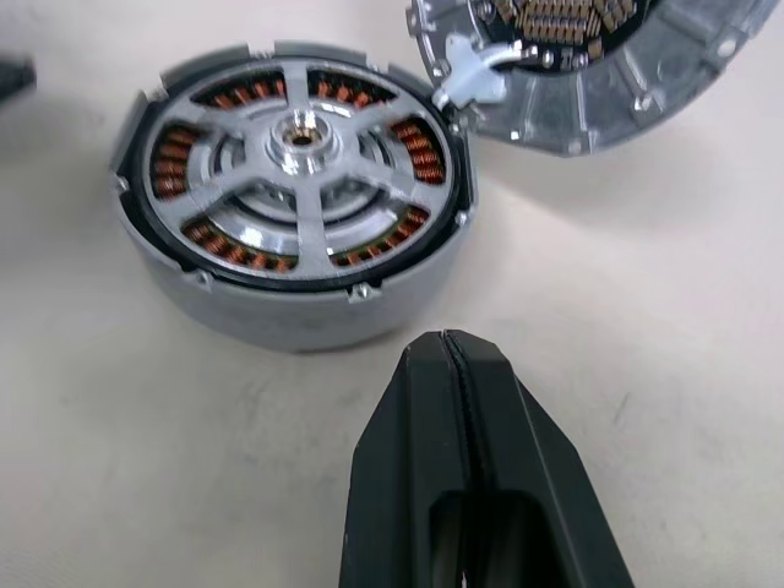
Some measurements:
gripper opening for the copper-wound round motor housing at [295, 189] (cm)	9
camera range to the copper-wound round motor housing at [295, 189] (cm)	12
the lid at [567, 79] depth (from camera) (cm)	12
range the copper-wound round motor housing at [295, 189] to the lid at [567, 79] (cm)	7
